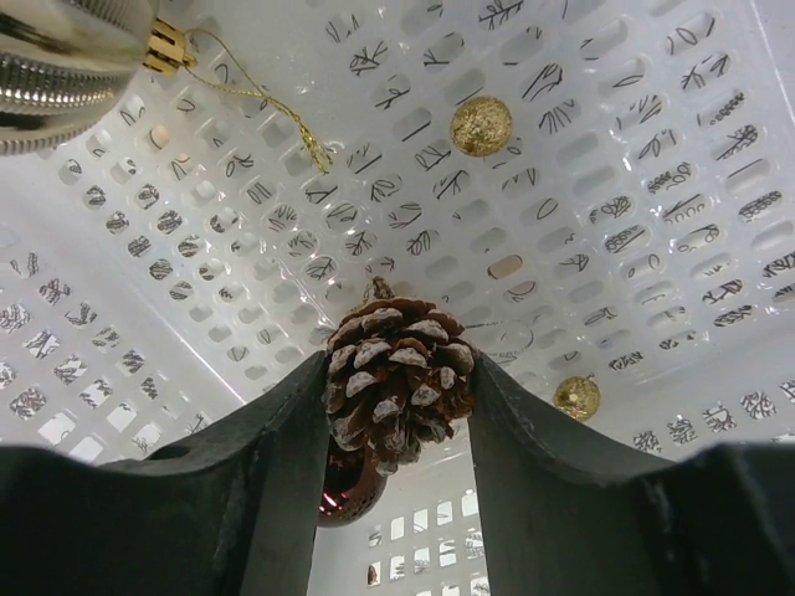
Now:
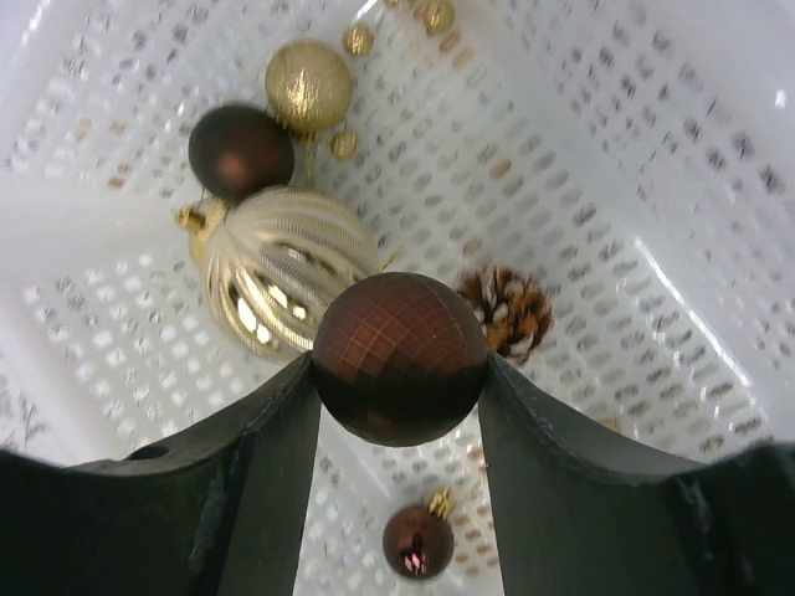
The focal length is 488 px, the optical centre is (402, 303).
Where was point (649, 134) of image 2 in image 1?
out of view
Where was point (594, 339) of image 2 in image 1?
[570, 111]
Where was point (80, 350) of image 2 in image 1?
out of view
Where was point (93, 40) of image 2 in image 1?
out of view
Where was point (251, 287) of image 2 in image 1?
out of view
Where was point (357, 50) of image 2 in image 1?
out of view
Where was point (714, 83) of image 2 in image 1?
out of view
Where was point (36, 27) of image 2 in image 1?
out of view
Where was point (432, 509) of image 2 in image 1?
hidden
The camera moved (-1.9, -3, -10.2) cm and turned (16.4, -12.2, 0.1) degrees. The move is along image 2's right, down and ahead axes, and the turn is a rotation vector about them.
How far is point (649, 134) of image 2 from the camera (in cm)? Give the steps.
In image 1: out of view, so can't triangulate
Estimated depth ≈ 19.6 cm
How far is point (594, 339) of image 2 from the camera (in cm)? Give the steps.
In image 1: (570, 111)
Lens distortion: small
Without the rotation = (570, 111) rotated by (-16.4, 12.2, -0.1) degrees = (680, 249)
Parallax in y = 249 - 339 = -90 px
Pixels from centre = 249 - 303 = -54 px
Depth = (focal length × move down - pixels from centre × move ahead) / parallax = (488 × (-3) - (-54) × (-10.2)) / (-90) = (-1464 - 550.8) / (-90) = -2014.8 / (-90) = 22.4 cm
